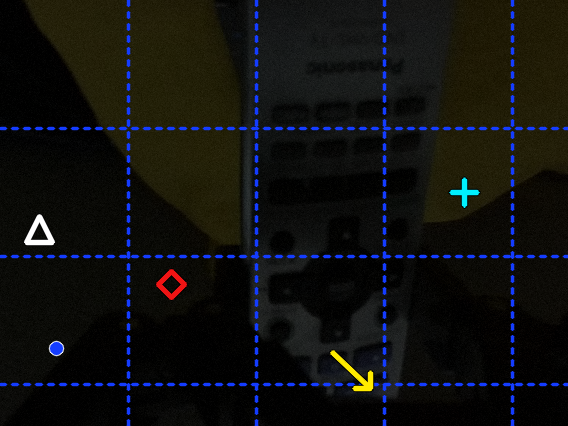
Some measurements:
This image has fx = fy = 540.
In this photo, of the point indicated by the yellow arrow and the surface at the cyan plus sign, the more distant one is the surface at the cyan plus sign.
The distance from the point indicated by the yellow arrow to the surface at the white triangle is 42.3 centimetres.
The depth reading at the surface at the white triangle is 50.1 centimetres.
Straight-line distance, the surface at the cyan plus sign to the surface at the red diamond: 27.1 centimetres.
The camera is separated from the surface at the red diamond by 50.7 centimetres.
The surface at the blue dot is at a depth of 46.6 centimetres.
